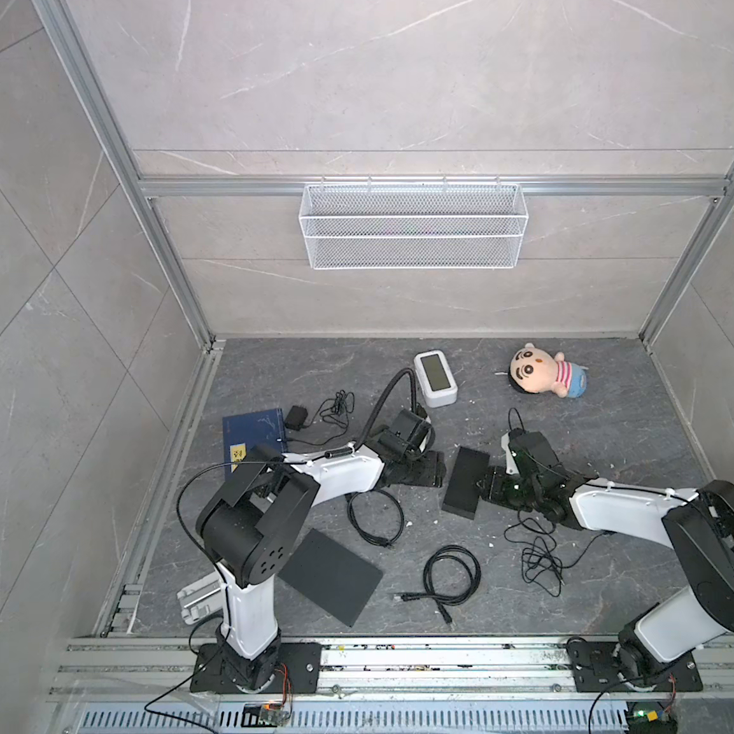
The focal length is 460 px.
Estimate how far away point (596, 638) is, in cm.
78.5
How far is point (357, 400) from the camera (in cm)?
110.2
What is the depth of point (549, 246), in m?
1.053
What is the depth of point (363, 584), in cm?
84.2
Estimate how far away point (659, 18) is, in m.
0.751
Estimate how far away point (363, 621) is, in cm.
79.9
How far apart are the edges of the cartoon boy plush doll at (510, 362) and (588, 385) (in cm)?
18.1
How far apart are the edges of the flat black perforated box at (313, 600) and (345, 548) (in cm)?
9.9
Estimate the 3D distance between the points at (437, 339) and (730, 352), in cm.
65.4
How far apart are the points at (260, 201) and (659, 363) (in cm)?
108.0
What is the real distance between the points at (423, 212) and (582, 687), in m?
0.921
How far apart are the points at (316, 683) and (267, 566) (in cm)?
36.1
